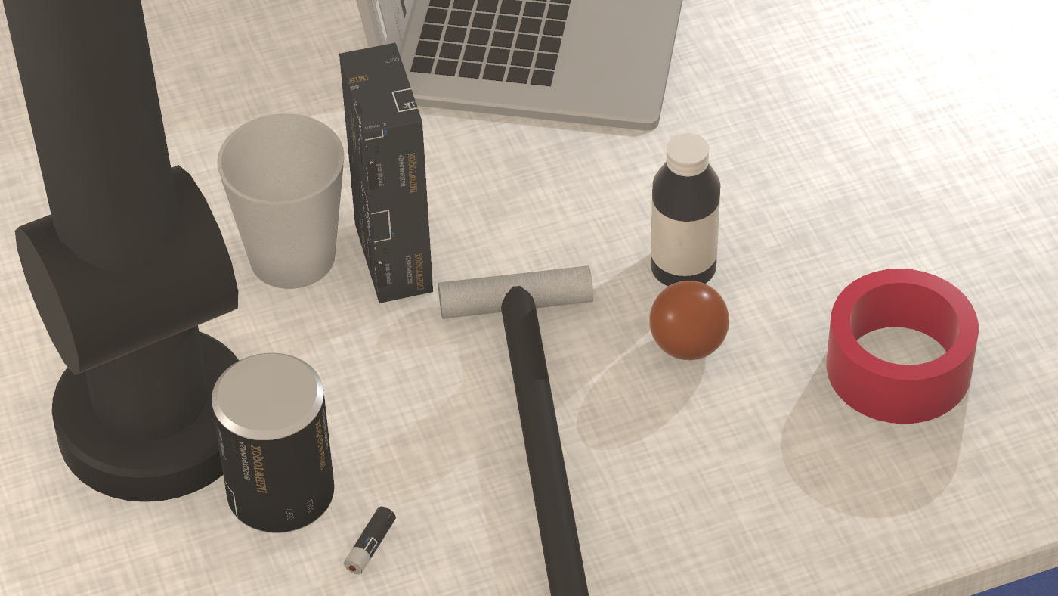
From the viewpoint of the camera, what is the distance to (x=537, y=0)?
7.337 feet

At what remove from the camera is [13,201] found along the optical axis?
2116 millimetres

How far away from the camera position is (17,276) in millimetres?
2066

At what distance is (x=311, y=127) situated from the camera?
2.024m

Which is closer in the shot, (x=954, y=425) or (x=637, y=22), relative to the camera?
(x=954, y=425)

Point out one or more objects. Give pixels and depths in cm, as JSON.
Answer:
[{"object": "box", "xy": [387, 172], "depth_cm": 194.3}]

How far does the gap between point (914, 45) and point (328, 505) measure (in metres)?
0.633

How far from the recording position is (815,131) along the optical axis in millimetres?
2151

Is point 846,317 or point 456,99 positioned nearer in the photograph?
point 846,317

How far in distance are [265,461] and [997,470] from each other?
0.504 m

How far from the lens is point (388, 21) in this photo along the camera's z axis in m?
2.156

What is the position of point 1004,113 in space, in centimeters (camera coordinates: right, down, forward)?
(36.7, -14.2, 216.1)

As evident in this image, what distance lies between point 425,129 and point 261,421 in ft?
1.322

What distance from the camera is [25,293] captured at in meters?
2.055

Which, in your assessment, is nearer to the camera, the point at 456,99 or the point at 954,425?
the point at 954,425

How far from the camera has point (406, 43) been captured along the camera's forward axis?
2206 mm

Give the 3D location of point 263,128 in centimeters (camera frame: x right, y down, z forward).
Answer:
(-19.2, -12.3, 202.7)

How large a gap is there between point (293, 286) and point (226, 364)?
0.370ft
